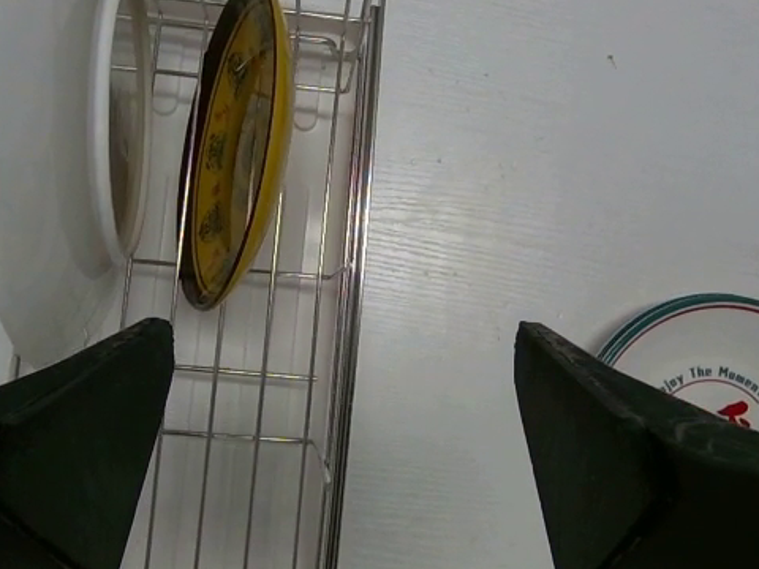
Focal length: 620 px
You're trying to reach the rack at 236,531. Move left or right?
left
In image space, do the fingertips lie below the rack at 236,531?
no
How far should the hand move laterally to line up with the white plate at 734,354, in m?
0.243 m right
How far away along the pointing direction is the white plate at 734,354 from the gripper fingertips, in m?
0.126 m
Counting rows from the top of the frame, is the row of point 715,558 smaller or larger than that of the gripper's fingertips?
larger
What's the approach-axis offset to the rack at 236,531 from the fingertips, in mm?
25 mm
